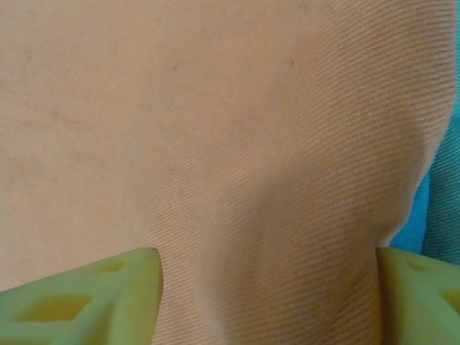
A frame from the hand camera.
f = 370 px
Q: What's the approach distance from the fingertips to the orange cloth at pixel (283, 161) (cm)? Reply in plain English.
A: About 1.3 cm.
Q: Gripper aimed at the orange cloth, within 4.1 cm? True or false?
A: true
